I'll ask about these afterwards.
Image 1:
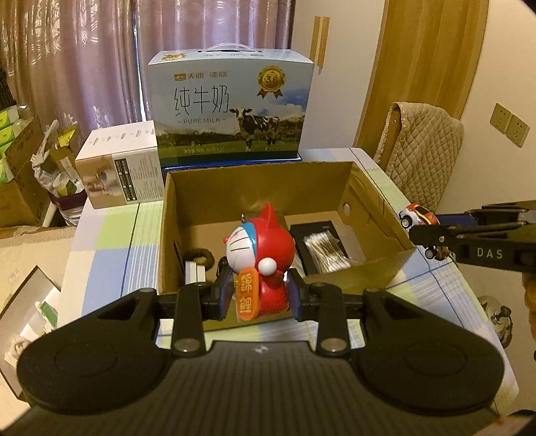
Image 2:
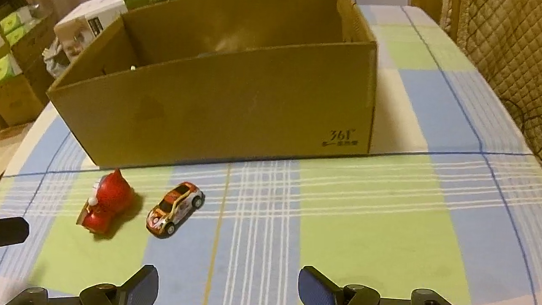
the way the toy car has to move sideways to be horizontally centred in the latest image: right.
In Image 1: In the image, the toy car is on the right.
